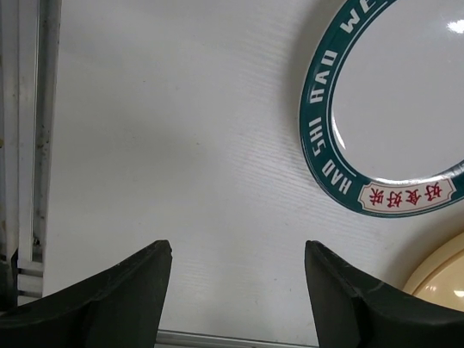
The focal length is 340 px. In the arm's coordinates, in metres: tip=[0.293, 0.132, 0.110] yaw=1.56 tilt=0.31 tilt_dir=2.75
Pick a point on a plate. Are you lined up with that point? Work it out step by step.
Plate: at (411, 102)
Spot straight below the gripper: (222, 154)
Gap right in the image ≈ 0.126 m
Gap up in the image ≈ 0.031 m
Image right, in the arm's axes = (cos(yaw), sin(yaw)) = (cos(1.56), sin(1.56)) = (0.011, 1.000)
Image up, in the arm's axes = (-sin(yaw), cos(yaw)) = (-1.000, 0.011)
Move = gap right × image right + gap up × image up = 0.126 × (0.011, 1.000) + 0.031 × (-1.000, 0.011) = (-0.030, 0.126) m
New position = tip + move = (0.293, 0.132) + (-0.030, 0.126) = (0.263, 0.258) m
Length of the move = √((-0.030)² + 0.126²) = 0.130 m
Lined up (within 0.02 m)? 0.130 ≥ 0.02, so no
